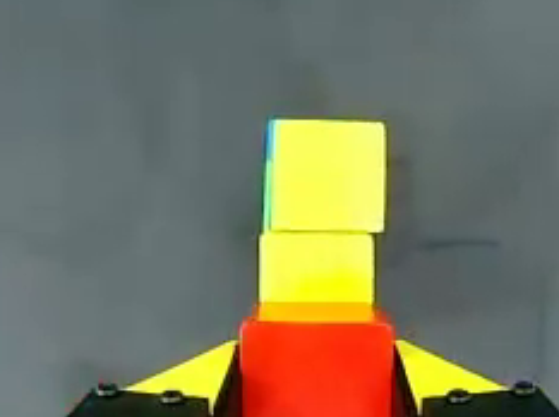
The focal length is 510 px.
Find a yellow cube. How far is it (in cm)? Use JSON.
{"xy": [327, 168], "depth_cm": 13.3}
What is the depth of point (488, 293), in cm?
22.0
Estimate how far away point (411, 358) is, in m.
0.102
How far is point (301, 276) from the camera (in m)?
0.129
